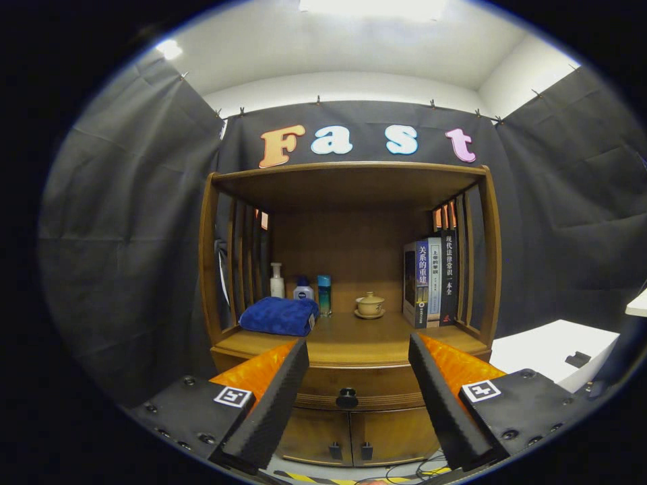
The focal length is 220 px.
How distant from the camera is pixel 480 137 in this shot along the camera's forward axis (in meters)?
1.287

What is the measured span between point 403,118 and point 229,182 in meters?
1.581

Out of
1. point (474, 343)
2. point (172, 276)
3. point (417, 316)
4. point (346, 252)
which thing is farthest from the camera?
point (172, 276)

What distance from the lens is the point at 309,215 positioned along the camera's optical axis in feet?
2.485

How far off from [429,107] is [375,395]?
2127 millimetres

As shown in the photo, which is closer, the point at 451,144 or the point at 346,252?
the point at 346,252

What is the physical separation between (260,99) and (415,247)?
6.573ft

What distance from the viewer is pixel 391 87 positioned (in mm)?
1453

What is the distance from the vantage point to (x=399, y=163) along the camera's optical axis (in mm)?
373

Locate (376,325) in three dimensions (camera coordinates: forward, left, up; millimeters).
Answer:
(542, -137, -257)

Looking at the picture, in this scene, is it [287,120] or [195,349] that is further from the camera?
[287,120]

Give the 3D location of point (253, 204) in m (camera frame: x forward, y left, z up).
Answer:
(0.628, 0.212, 0.129)

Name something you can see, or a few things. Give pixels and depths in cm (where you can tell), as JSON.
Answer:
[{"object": "drawer", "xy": [351, 391], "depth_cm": 30.7}, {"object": "counter", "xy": [358, 340], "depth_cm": 44.2}, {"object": "white table", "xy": [553, 349]}, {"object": "folded blue towel", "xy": [279, 316], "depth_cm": 49.1}, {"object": "small lidded cup", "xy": [368, 305], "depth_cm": 58.9}]

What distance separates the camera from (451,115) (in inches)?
53.10

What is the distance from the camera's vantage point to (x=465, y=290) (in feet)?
1.488

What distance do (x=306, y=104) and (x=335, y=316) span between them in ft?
5.909

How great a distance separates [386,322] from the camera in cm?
56.2

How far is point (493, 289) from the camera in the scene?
0.311 meters
